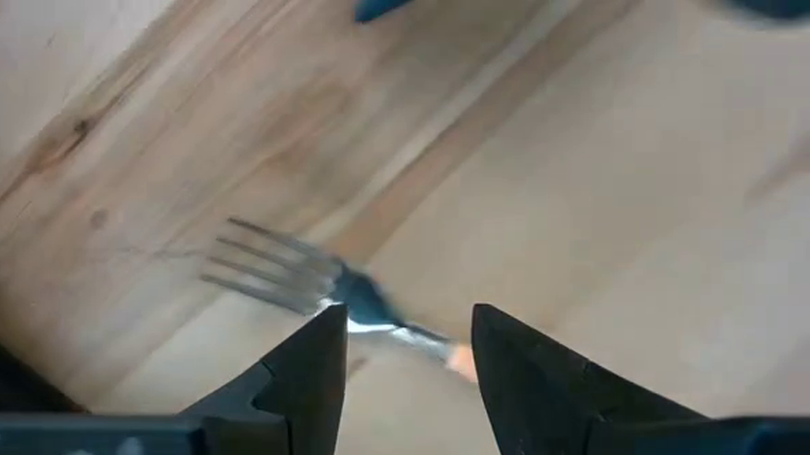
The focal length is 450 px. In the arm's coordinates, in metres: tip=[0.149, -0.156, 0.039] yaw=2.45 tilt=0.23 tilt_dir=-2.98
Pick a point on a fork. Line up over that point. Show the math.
Fork: pixel (311, 281)
Spot straight below the gripper: (381, 278)
Offset right in the image ~ -0.024 m
Offset up in the image ~ -0.001 m
Image right, in the arm's axes = (cos(yaw), sin(yaw)) = (cos(2.45), sin(2.45)) = (-0.770, 0.638)
Image up, in the arm's axes = (-sin(yaw), cos(yaw)) = (-0.638, -0.770)
Move = offset right * image right + offset up * image up = -0.024 * (-0.770, 0.638) + (-0.001) * (-0.638, -0.770) = (0.019, -0.015) m
New position = tip + move = (0.149, -0.156) + (0.019, -0.015) = (0.168, -0.171) m
Distance to move = sqrt(0.019**2 + (-0.015)**2) = 0.024 m
Lined up before moving (within 0.02 m)? 0.024 >= 0.02, so no
